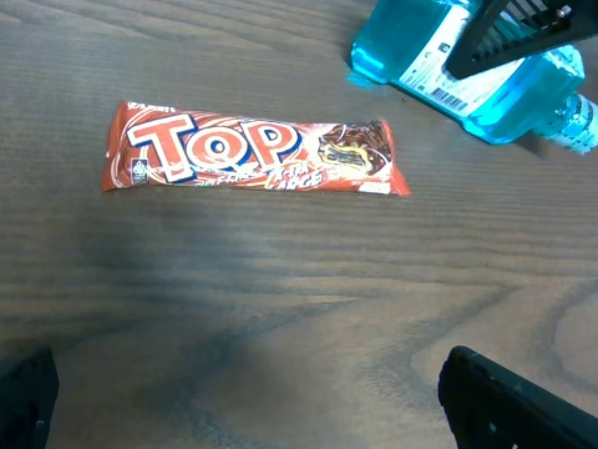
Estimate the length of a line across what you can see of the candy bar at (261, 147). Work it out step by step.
True size ≈ 16.8 cm
Endpoints: (109, 145), (394, 150)
Size in the image = √((394 − 109)² + (150 − 145)²) = 285 px
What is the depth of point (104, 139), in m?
0.217
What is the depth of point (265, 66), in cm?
27.6
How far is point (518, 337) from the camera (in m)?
0.230
